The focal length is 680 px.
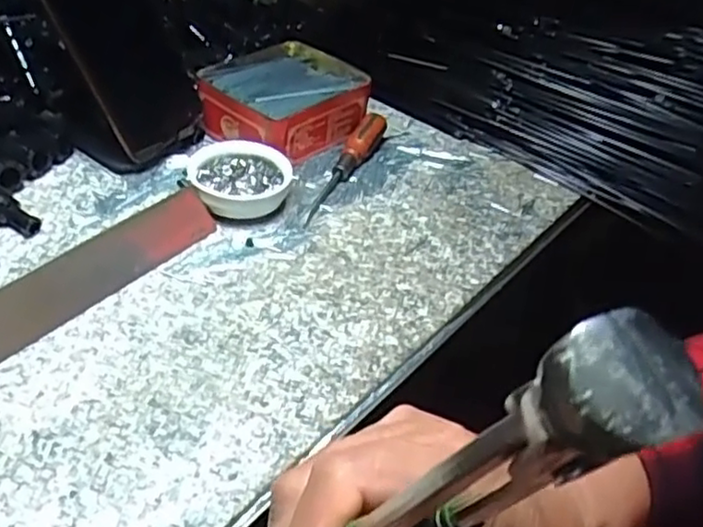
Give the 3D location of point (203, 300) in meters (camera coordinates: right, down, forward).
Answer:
(-0.092, 0.023, 0.416)

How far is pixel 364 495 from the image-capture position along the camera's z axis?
18.6 centimetres

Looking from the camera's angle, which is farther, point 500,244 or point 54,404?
point 500,244

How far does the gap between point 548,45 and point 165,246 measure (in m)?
0.427

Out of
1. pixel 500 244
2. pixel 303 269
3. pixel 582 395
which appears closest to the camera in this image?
pixel 582 395

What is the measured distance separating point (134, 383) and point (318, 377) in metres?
0.100

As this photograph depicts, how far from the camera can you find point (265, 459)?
0.338m

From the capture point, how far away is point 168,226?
0.448 m

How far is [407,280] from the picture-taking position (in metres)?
0.455

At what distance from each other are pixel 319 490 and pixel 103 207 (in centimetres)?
34.7

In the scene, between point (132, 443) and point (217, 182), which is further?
point (217, 182)

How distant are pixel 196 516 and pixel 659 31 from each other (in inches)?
23.37

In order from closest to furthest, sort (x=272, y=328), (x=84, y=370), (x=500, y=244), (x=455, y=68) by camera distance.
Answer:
(x=84, y=370)
(x=272, y=328)
(x=500, y=244)
(x=455, y=68)

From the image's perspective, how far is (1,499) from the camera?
0.304 meters

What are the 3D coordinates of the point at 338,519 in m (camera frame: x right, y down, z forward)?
(-0.004, 0.068, 0.182)

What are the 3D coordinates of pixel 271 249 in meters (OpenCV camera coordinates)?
(-0.055, -0.010, 0.460)

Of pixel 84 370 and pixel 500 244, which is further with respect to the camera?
pixel 500 244

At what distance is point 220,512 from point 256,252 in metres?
0.187

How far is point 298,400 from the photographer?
367 millimetres

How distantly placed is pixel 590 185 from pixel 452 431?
0.413m

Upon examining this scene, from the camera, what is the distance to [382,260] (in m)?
0.468

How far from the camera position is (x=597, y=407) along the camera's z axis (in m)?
0.095

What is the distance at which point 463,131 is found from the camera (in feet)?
2.000
